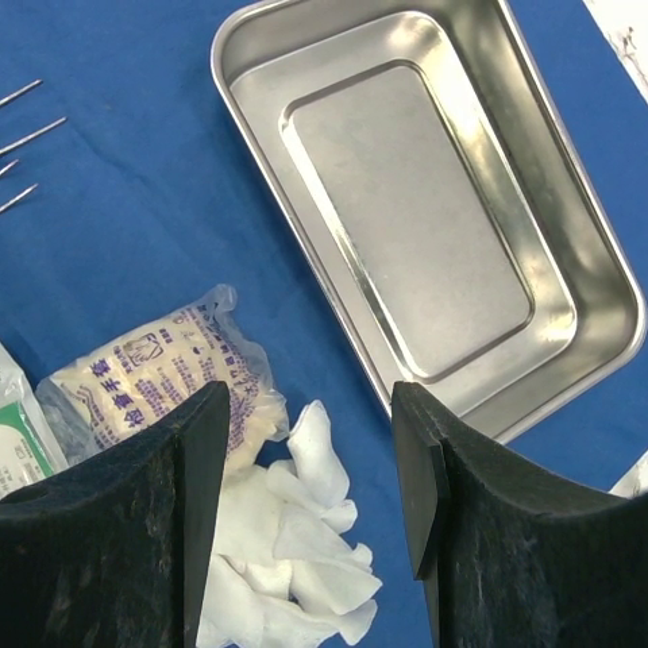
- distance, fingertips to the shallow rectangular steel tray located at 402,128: 0.207 metres.
